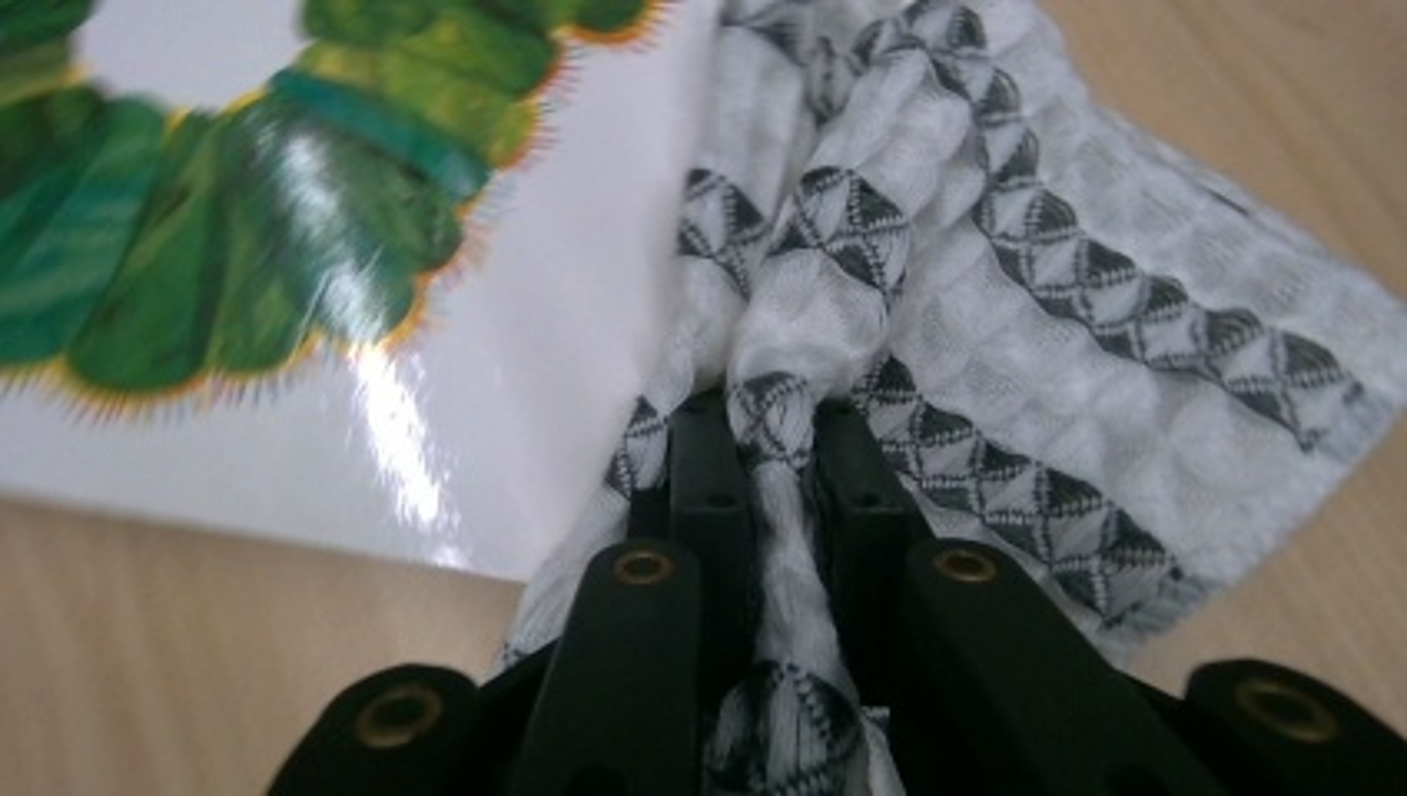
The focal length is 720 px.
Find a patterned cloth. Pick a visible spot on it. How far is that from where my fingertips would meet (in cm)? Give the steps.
Where the fingertips would meet: pixel (758, 453), depth ≈ 11.2 cm
Patterned cloth: pixel (1116, 359), depth ≈ 10.0 cm
Forward = object depth - fingertip depth = 10.0 - 11.2 = -1.2 cm
Right of the fingertips ≈ 4.9 cm
Down from the fingertips ≈ -1.4 cm
Straight-line distance = √(forward² + right² + down²) = √((-1.2)² + 4.9² + (-1.4)²) = 5.2 cm
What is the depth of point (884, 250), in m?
0.094
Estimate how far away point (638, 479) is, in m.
0.094
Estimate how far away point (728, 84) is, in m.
0.109
